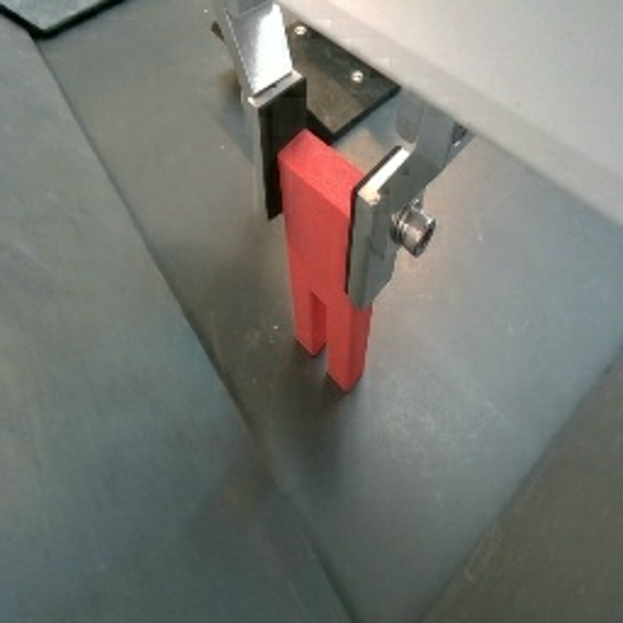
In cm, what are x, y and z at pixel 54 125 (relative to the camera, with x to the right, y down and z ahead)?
(-18.8, -10.5, 28.3)

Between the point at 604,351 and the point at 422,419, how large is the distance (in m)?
0.107

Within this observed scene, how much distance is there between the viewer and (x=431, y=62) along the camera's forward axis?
0.243 feet

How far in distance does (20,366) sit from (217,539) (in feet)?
0.296

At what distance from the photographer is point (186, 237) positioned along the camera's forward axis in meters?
0.263

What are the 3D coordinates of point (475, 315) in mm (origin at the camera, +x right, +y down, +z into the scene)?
(100, 2, 222)

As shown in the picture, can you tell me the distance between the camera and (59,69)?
0.366m

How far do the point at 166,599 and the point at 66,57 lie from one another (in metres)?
0.410

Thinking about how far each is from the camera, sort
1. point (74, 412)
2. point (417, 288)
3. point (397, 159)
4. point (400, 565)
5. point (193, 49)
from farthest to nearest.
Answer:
1. point (193, 49)
2. point (417, 288)
3. point (400, 565)
4. point (74, 412)
5. point (397, 159)

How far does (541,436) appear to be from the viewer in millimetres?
190

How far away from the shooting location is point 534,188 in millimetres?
260

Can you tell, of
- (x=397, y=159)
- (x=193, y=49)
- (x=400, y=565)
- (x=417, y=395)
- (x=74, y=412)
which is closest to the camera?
(x=397, y=159)

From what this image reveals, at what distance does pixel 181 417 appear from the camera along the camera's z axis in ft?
0.563

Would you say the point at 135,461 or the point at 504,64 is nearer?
the point at 504,64

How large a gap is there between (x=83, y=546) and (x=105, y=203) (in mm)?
184

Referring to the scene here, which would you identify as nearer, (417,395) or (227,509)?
(227,509)

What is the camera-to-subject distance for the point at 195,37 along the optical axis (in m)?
0.372

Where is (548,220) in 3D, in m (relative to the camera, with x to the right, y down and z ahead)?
(0.160, -0.045, 0.247)

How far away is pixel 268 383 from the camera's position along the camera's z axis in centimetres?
21.3

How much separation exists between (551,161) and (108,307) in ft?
0.621

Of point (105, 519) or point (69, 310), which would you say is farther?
point (69, 310)

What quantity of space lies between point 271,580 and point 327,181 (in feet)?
0.374

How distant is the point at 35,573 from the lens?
0.351ft
